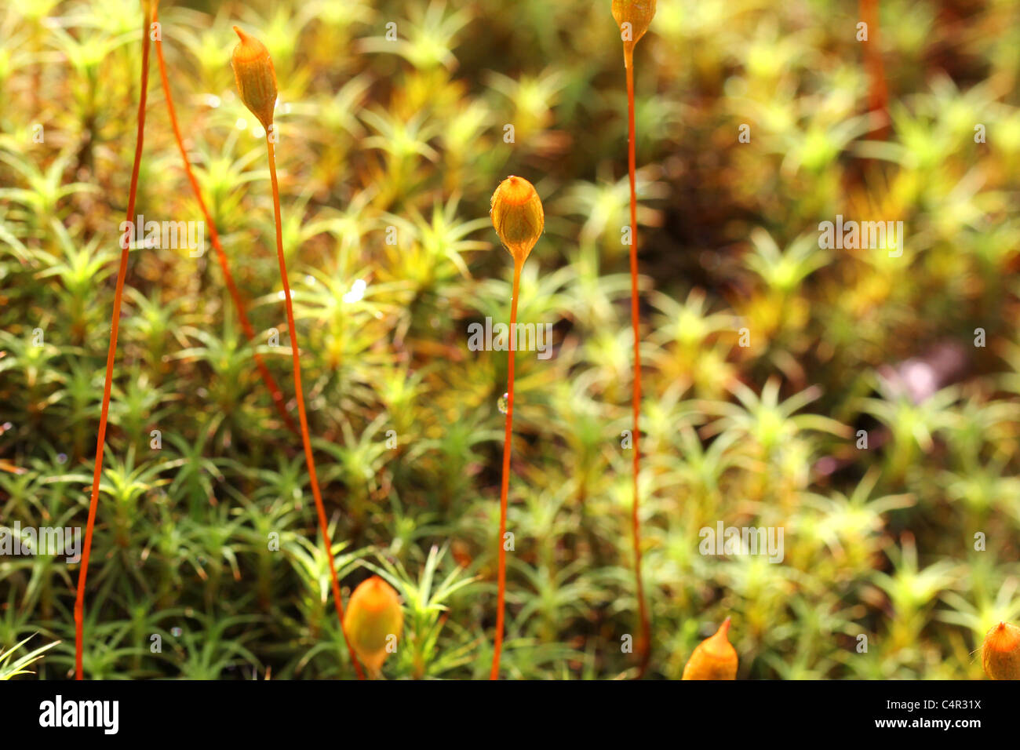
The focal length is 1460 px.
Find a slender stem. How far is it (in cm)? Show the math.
Pixel: (633, 318)
Endpoints: (628, 48), (639, 675)
Size in pixels = √((639 - 628)² + (675 - 48)²) = 627 px
True size ≈ 3.5 cm
Depth = focal length · true size / size in pixels = 1460 · 3.5 / 627 = 8.1 cm
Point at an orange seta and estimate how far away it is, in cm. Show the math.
Pixel: (261, 103)
Endpoints: (235, 27), (358, 675)
Size in pixels = √((358 - 235)² + (675 - 27)²) = 660 px
True size ≈ 3.2 cm
Depth = focal length · true size / size in pixels = 1460 · 3.2 / 660 = 7.1 cm
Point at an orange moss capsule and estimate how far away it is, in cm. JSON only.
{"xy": [255, 77], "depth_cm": 7.0}
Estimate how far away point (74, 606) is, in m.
0.088
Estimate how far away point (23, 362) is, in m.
0.088
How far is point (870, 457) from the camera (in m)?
0.111
